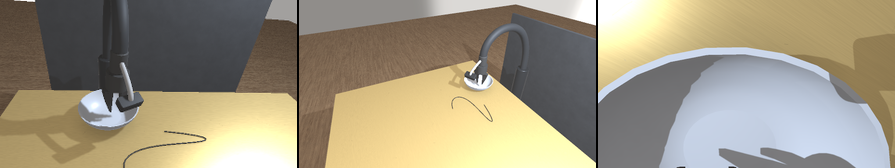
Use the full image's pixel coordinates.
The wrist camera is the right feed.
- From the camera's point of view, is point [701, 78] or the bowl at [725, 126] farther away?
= bowl at [725, 126]
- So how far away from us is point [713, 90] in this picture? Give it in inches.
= 5.2
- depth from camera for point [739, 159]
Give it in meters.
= 0.162
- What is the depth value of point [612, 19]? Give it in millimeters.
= 119
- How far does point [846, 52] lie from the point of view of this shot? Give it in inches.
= 5.5
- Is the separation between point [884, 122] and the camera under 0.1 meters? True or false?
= false
